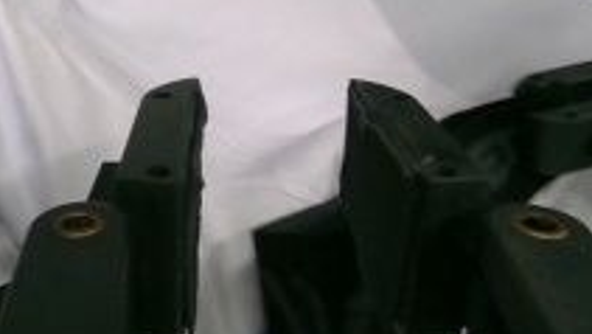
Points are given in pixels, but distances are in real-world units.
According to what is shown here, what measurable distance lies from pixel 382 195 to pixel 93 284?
0.05 m

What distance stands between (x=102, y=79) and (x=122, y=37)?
0.04 m

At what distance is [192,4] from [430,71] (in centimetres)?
11.5

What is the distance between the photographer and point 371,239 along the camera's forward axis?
0.10 meters

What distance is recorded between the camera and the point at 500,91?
11.81 inches

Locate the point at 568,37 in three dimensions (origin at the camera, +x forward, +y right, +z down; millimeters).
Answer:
(371, 159, -77)

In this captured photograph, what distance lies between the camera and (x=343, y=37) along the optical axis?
0.27 metres

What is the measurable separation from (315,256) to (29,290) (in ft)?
0.26

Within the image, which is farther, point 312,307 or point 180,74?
point 180,74

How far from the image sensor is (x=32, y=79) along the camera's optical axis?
0.15 m

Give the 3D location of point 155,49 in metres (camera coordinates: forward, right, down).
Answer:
(0.206, -0.049, -0.041)

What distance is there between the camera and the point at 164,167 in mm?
81

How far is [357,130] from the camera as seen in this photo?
0.10 m

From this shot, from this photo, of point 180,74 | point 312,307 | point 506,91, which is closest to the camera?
point 312,307

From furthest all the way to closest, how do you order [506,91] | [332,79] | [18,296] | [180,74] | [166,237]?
[506,91], [332,79], [180,74], [166,237], [18,296]

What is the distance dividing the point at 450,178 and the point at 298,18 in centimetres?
18.8

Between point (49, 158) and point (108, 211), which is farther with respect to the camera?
point (49, 158)

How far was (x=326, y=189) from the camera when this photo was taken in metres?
0.20

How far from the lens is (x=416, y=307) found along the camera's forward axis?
85mm

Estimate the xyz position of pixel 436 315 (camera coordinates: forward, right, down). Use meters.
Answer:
(0.086, 0.018, 0.020)

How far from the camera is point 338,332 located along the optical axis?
0.457ft

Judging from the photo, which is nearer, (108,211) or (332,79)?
(108,211)

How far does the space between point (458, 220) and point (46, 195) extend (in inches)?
3.85
